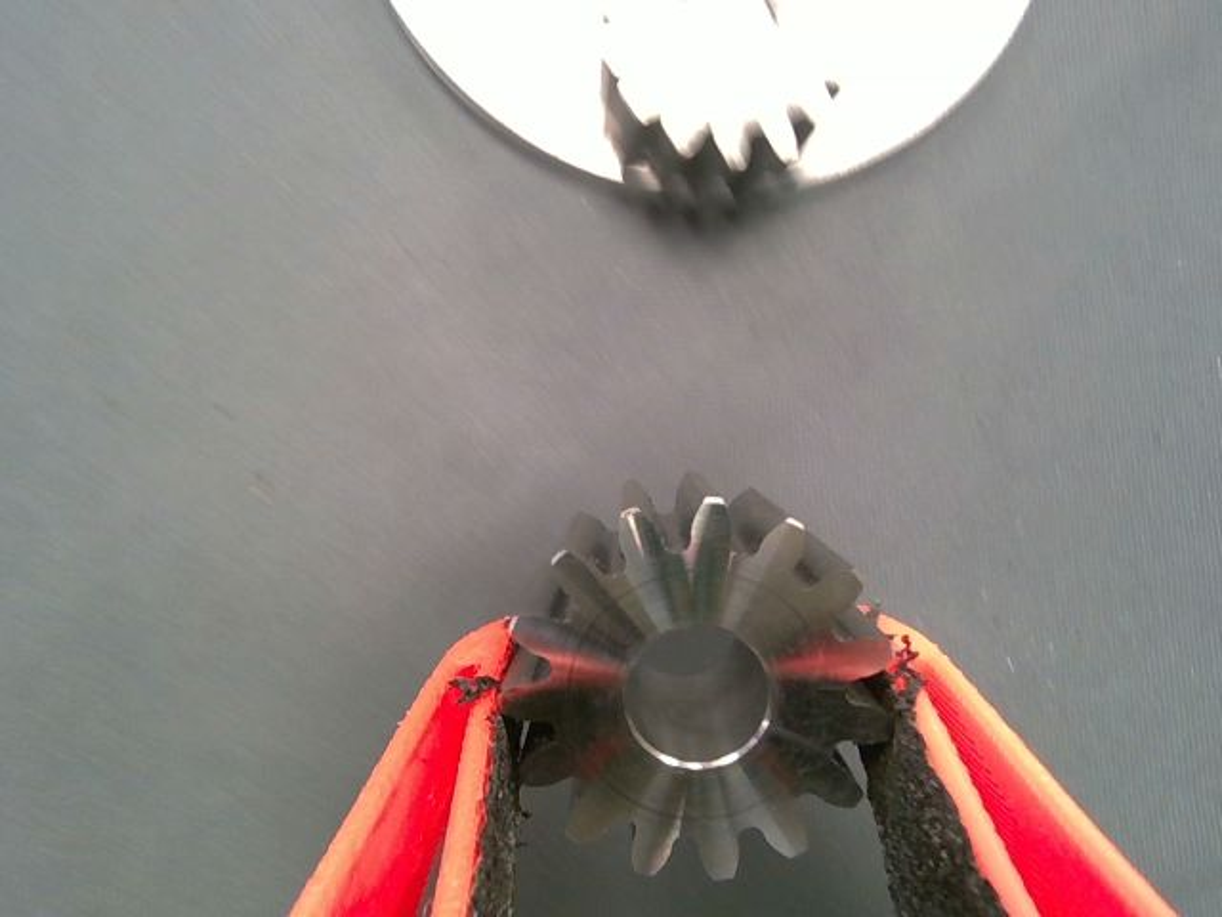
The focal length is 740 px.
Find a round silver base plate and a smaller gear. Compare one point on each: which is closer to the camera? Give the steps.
Round silver base plate: pixel (524, 58), depth ≈ 14.6 cm
Smaller gear: pixel (745, 669), depth ≈ 8.0 cm
Comparison: 8.0 < 14.6
Closer: smaller gear
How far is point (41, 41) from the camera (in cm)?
14.3
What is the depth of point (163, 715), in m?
0.142
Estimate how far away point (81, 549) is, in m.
0.142
